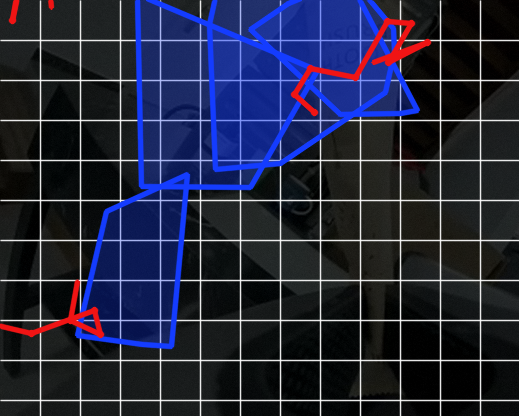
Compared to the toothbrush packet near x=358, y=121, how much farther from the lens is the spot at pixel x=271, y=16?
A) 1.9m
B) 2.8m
B
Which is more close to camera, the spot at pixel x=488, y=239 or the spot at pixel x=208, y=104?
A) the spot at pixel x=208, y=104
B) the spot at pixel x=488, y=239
B
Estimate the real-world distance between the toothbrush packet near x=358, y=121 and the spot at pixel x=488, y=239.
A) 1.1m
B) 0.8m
A
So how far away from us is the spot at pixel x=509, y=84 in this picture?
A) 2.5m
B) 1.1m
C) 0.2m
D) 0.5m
B
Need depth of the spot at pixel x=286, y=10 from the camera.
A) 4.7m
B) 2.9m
B
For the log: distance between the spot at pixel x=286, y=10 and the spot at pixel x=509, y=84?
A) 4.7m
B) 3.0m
B
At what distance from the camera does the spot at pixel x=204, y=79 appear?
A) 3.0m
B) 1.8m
A
